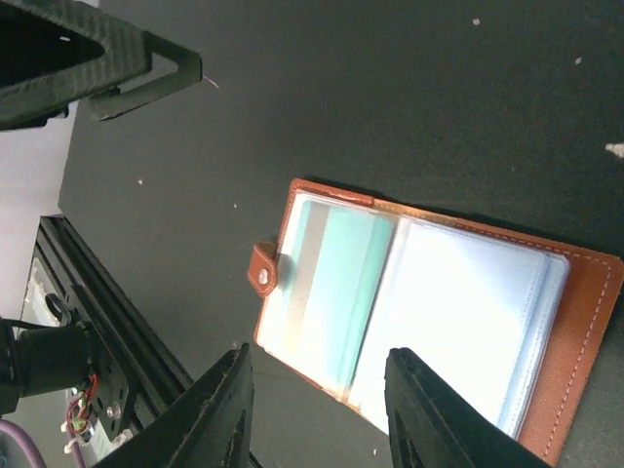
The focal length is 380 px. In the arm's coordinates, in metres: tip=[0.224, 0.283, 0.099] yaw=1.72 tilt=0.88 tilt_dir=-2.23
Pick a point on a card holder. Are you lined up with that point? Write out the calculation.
Card holder: pixel (595, 273)
Where the gripper would land, going straight down: (445, 336)
Gap right in the image ≈ 0.051 m
Gap up in the image ≈ 0.024 m
Image right, in the arm's axes = (cos(yaw), sin(yaw)) = (cos(1.72), sin(1.72)) = (-0.149, 0.989)
Image up, in the arm's axes = (-sin(yaw), cos(yaw)) = (-0.989, -0.149)
Move = gap right * image right + gap up * image up = 0.051 * (-0.149, 0.989) + 0.024 * (-0.989, -0.149) = (-0.031, 0.047) m
New position = tip + move = (0.224, 0.283) + (-0.031, 0.047) = (0.193, 0.330) m
Length of the move = sqrt((-0.031)^2 + 0.047^2) = 0.056 m
Lined up (within 0.02 m)? 0.056 >= 0.02, so no
